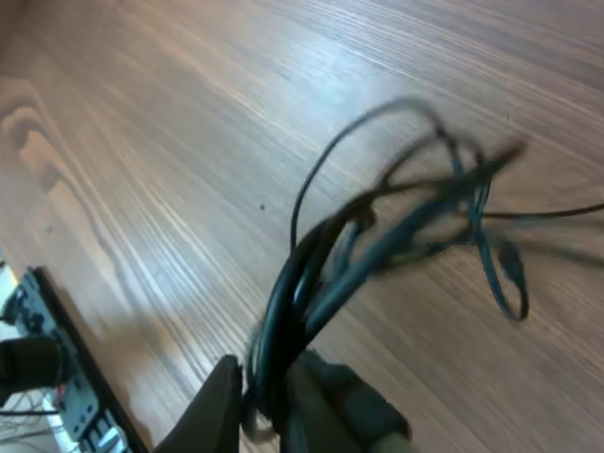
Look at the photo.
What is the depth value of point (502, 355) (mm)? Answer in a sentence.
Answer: The depth of point (502, 355) is 297 mm.
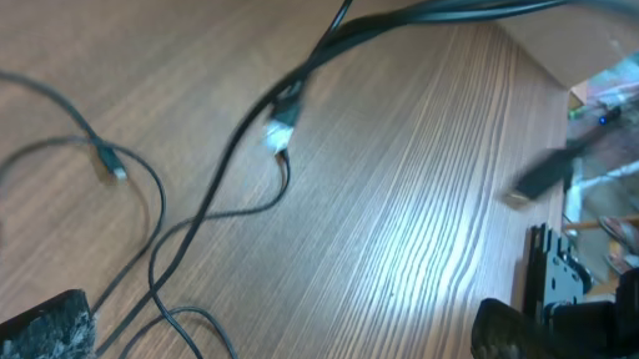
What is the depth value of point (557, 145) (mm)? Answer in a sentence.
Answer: The depth of point (557, 145) is 727 mm.
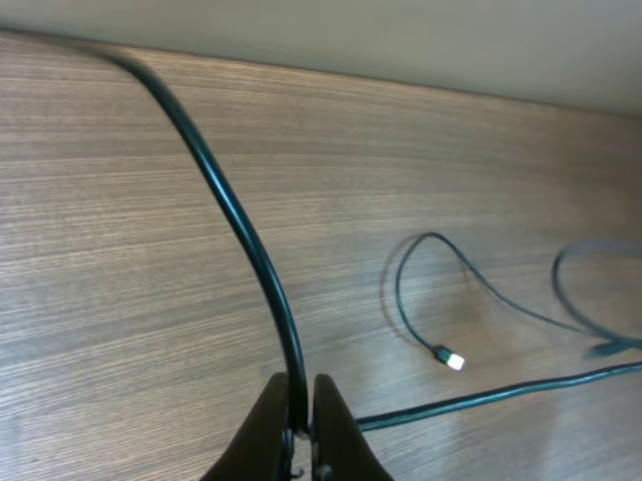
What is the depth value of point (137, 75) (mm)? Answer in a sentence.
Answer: The depth of point (137, 75) is 359 mm.
